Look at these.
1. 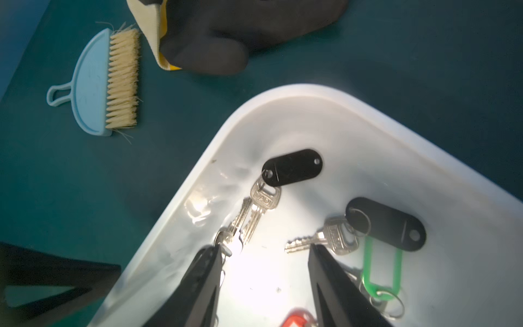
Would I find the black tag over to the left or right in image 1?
Right.

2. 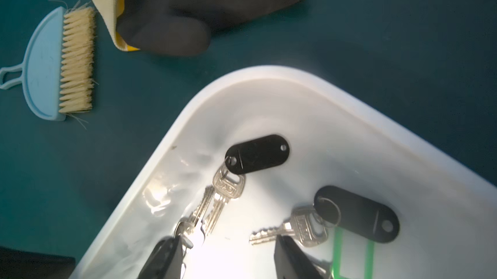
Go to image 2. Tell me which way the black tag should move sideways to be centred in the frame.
Left.

